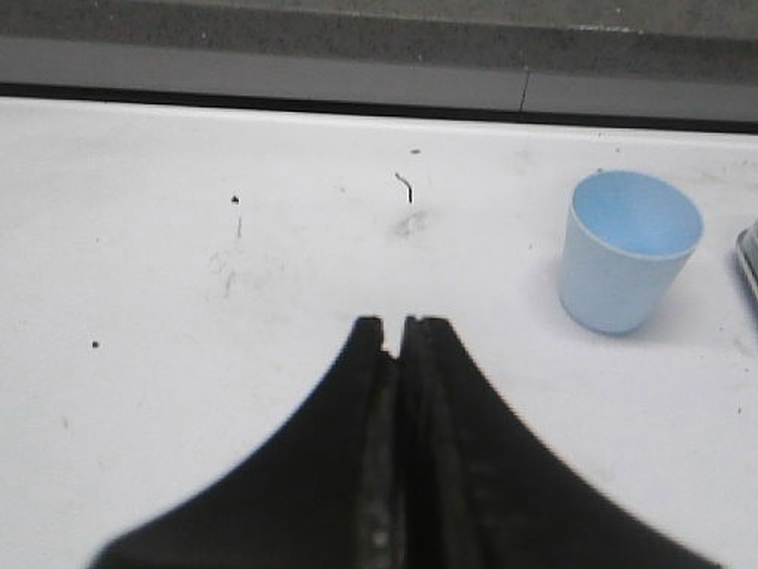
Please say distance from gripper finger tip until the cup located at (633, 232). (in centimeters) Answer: 38.0 cm
